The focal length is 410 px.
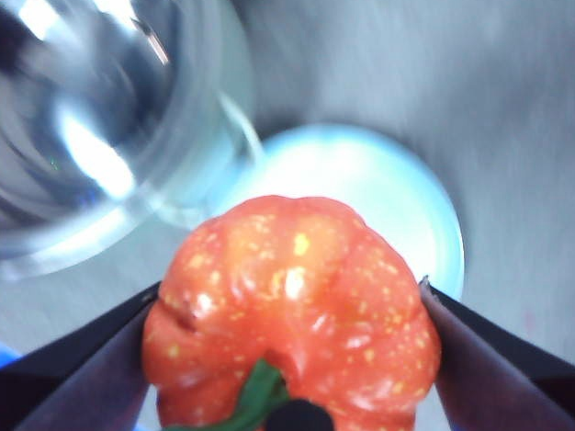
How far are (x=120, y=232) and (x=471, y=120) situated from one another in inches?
10.70

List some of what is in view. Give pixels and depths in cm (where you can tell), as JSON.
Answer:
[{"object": "blue plate", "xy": [360, 192], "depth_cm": 33.3}, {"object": "open steamer", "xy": [102, 113]}, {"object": "pumpkin", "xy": [290, 314], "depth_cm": 8.8}]

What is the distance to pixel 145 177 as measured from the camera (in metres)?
0.212

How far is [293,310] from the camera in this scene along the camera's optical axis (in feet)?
0.289

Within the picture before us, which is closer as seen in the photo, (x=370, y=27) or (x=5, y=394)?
(x=5, y=394)

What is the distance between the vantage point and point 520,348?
0.297 ft

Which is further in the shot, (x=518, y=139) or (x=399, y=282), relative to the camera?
(x=518, y=139)

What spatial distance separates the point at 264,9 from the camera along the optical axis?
1.091 feet

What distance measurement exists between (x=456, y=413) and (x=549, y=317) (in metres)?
0.290

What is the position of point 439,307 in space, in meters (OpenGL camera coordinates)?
(0.040, -0.024, -0.110)

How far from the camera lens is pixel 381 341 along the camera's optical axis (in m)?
0.089

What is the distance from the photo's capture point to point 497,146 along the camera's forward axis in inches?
12.94

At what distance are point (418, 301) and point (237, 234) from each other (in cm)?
4.7

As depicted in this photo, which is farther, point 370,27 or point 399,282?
point 370,27

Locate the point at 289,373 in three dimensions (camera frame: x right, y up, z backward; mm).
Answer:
(0, -33, -86)

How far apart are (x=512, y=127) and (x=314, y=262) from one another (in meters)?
0.304

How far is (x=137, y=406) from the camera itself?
106 millimetres

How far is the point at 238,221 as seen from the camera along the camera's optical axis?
0.328 feet
